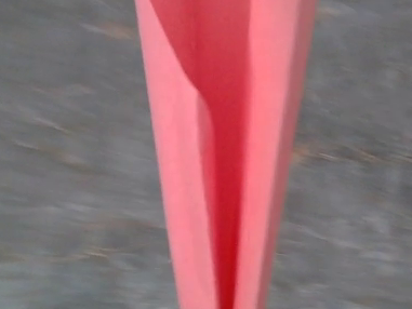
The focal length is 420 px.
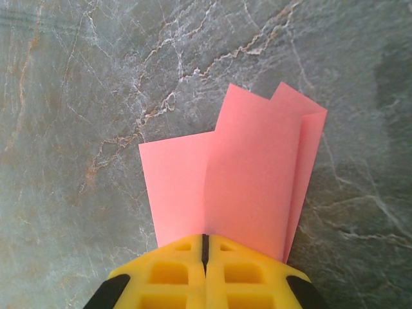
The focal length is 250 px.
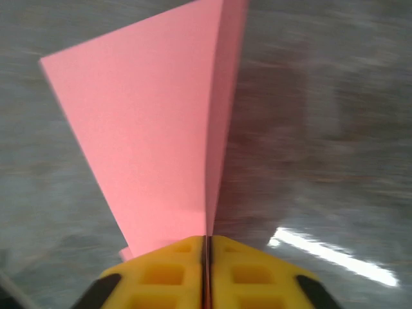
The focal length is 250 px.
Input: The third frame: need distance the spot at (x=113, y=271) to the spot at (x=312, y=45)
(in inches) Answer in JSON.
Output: {"value_in": 4.4}
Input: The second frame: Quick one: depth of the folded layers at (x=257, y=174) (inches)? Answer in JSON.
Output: {"value_in": 3.0}
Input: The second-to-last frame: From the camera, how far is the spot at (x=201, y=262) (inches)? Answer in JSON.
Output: {"value_in": 2.8}
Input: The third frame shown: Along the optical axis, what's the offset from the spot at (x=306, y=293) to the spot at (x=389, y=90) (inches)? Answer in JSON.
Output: {"value_in": 1.6}
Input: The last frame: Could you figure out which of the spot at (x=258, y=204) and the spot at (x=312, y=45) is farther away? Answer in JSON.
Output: {"value": "spot at (x=258, y=204)"}
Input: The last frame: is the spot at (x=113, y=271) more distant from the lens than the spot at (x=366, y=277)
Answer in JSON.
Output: {"value": false}
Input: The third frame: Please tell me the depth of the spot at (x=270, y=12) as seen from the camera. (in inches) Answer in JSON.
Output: {"value_in": 4.4}
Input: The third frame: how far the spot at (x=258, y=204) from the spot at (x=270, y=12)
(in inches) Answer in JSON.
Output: {"value_in": 3.7}
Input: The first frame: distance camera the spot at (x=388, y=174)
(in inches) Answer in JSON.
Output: {"value_in": 10.1}
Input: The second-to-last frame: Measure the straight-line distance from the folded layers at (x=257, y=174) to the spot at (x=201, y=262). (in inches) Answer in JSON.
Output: {"value_in": 1.2}
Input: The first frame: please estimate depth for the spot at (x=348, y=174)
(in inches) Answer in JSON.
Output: {"value_in": 10.4}
